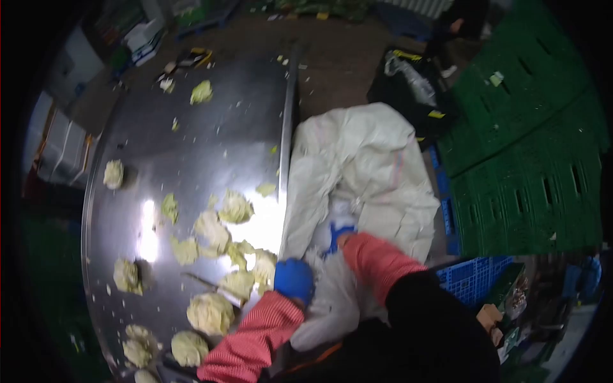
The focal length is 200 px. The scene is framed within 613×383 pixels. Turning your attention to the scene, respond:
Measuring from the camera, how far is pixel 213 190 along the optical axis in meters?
0.491

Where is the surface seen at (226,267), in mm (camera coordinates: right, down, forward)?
(-244, 180, 455)

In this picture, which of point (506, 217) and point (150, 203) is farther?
point (506, 217)

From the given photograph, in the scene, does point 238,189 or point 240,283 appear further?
point 238,189

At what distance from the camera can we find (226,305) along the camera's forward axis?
375 mm

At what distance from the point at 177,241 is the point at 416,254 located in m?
0.672

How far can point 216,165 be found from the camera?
0.509 metres

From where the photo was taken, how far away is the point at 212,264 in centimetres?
44.5

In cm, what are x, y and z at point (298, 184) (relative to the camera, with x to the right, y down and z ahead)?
(-4.8, -3.5, 45.9)

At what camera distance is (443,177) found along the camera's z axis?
1.209 m

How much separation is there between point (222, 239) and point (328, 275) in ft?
0.939

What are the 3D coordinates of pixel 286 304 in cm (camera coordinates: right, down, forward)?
(-5.7, 18.4, 30.2)

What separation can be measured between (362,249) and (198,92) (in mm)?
780

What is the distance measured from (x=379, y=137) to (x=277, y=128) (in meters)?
0.293

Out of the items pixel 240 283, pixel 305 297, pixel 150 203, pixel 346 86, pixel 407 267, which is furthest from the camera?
pixel 346 86

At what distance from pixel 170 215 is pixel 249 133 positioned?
0.350 meters

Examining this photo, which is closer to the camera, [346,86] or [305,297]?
[305,297]

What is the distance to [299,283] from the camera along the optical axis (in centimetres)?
36.8

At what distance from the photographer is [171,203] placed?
47.1 centimetres

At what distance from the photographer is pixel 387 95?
3.436 ft

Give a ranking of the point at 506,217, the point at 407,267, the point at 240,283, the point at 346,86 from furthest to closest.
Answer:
the point at 346,86
the point at 506,217
the point at 240,283
the point at 407,267

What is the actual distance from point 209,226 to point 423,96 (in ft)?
4.123

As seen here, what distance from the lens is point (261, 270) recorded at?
44.8cm
